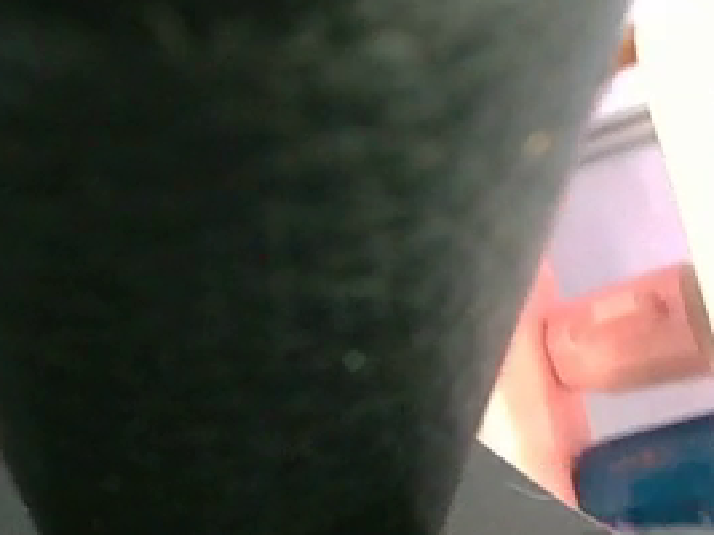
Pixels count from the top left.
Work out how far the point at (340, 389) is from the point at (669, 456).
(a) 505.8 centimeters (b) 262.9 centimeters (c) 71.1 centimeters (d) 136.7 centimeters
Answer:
(c)
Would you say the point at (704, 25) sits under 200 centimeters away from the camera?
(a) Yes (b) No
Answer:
(a)
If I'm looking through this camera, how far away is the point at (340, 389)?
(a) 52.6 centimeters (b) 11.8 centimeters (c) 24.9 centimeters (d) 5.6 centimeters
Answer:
(d)
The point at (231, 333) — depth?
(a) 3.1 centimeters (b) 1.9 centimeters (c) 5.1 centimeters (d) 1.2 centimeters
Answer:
(c)
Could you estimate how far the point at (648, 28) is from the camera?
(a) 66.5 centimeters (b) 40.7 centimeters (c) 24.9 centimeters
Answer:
(a)
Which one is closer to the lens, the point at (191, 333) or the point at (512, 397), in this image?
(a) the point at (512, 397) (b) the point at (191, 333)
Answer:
(b)
